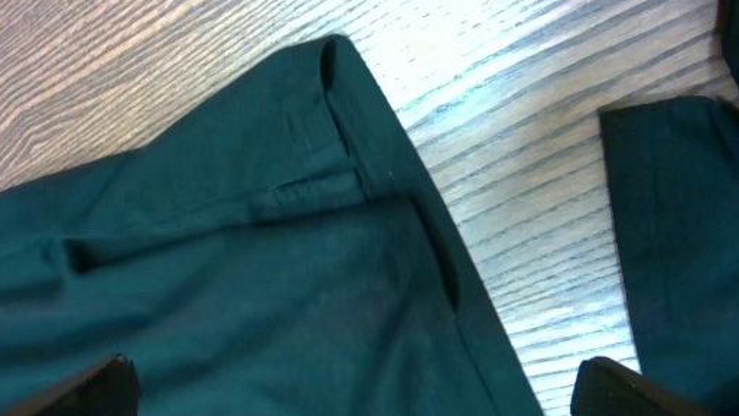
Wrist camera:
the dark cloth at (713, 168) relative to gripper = 14.4 cm to the right / 0.9 cm up / 10.6 cm forward
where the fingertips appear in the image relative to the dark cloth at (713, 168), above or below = below
